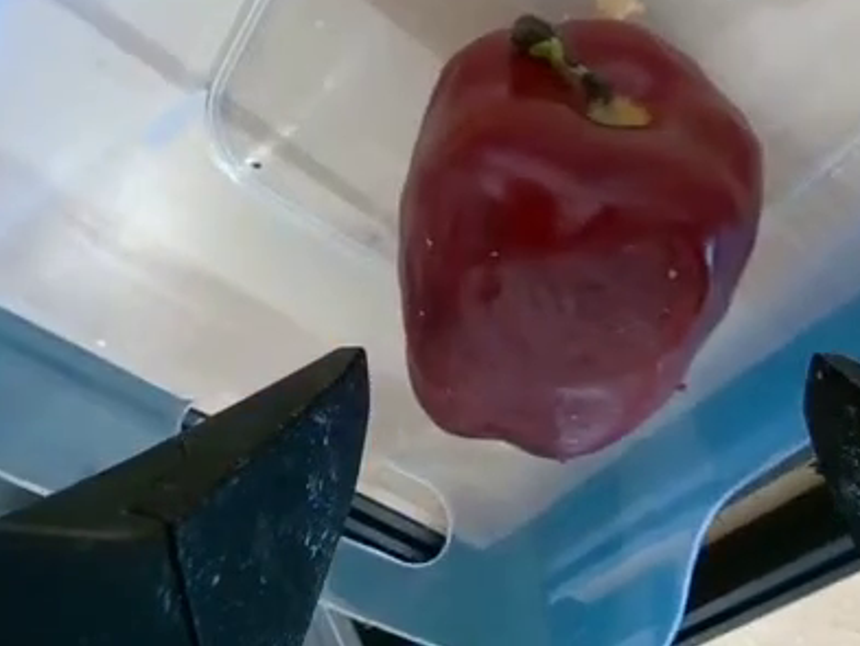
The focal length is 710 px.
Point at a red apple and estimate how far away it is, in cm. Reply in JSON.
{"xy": [580, 235], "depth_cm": 10.5}
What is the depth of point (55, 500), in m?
0.061
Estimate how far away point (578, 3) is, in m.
0.146
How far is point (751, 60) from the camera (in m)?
0.151
